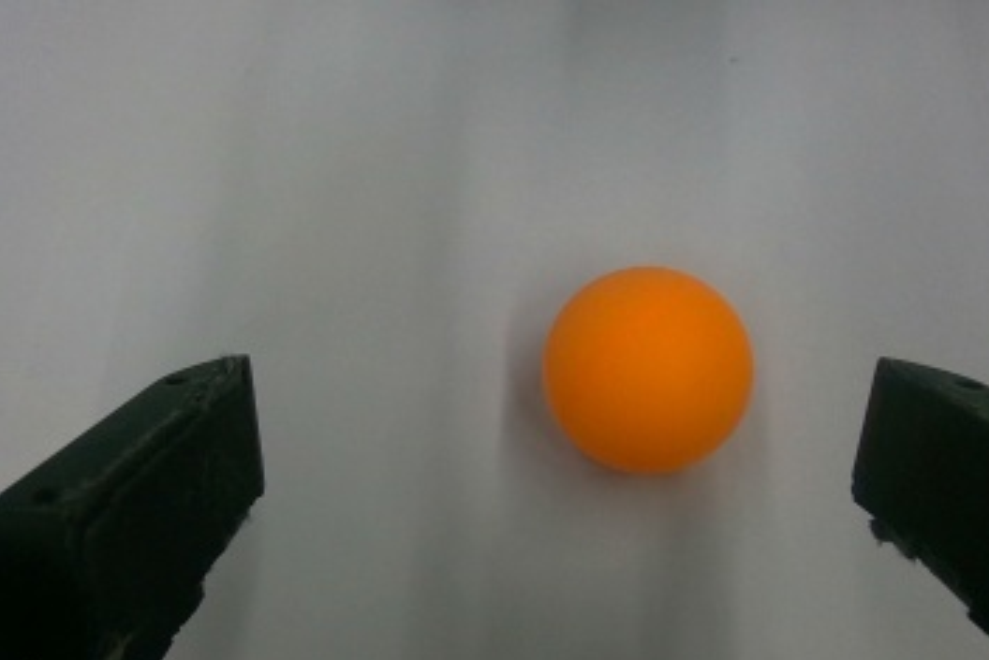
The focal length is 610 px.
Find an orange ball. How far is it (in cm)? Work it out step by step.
Position in the image: (650, 369)
Endpoints: (543, 370), (751, 370)
Size in the image = 751 - 543 = 208 px
True size ~ 3.8 cm
Distance from the camera = focal length * true size / size in the image = 610 * 3.8 / 208 = 11.1 cm
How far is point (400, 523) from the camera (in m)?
0.137
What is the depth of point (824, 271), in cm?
14.4
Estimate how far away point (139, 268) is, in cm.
16.1
